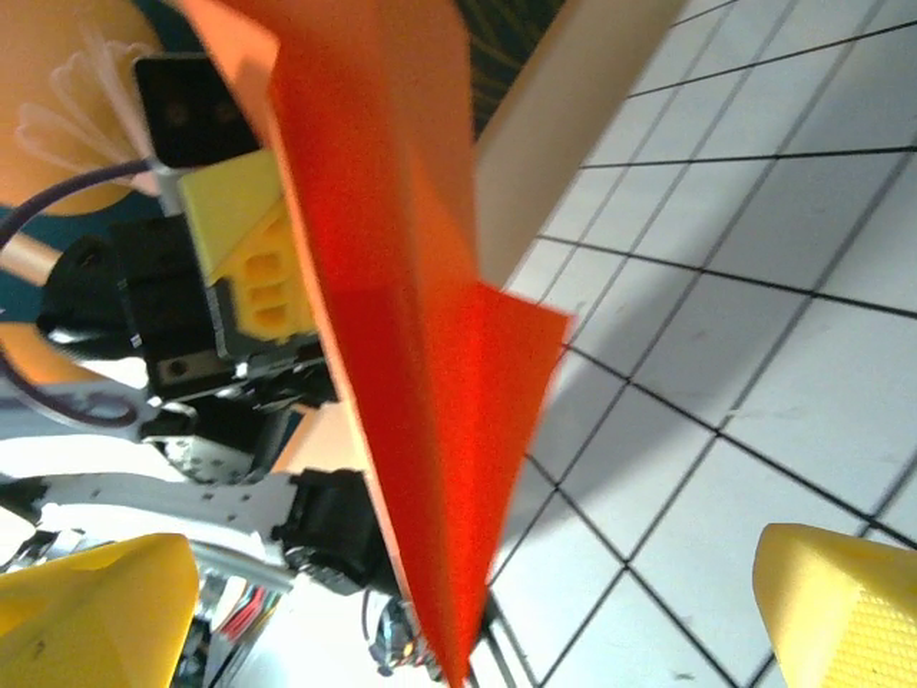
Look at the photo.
Is the paper plane near (409, 373) still farther away than 9.4 centimetres along the line the tool tip is pointing?
no
Would you say the paper plane near (409, 373) is left or right of the gripper?
left
